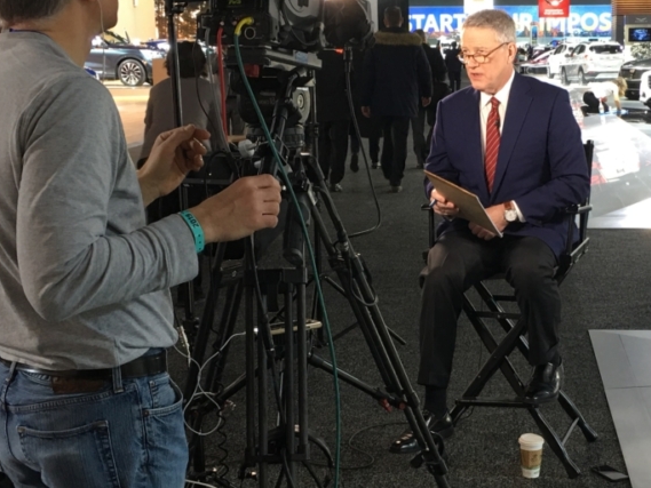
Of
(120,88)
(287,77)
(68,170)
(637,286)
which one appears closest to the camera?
(68,170)

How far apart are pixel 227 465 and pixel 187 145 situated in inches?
63.6

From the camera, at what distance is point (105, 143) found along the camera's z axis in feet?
4.50

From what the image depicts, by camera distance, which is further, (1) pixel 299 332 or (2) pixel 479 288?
(2) pixel 479 288

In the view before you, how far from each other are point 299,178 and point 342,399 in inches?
88.6

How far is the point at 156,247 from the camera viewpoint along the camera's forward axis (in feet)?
4.68

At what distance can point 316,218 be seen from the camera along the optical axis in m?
2.21

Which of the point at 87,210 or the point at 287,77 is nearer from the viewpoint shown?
the point at 87,210

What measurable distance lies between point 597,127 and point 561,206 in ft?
40.2

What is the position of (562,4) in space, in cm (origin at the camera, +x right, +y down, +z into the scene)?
(713, -723, 3114)

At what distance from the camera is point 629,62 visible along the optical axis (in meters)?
20.1

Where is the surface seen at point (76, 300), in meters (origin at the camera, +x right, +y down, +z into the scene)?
(-0.31, 0.07, 1.34)

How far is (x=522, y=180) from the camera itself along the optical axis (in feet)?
11.6

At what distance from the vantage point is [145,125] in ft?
15.8

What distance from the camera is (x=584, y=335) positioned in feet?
15.6

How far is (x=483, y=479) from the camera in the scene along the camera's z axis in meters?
3.21

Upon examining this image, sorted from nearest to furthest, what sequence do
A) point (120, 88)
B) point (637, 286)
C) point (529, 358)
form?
1. point (529, 358)
2. point (637, 286)
3. point (120, 88)

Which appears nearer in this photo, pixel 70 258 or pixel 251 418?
pixel 70 258

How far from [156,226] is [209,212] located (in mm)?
95

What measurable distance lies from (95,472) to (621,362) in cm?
326

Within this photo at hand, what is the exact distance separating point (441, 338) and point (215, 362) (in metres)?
0.76

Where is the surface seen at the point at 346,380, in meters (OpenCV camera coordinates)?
(0.06, 0.38, 2.90)

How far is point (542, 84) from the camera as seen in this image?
3.60 m
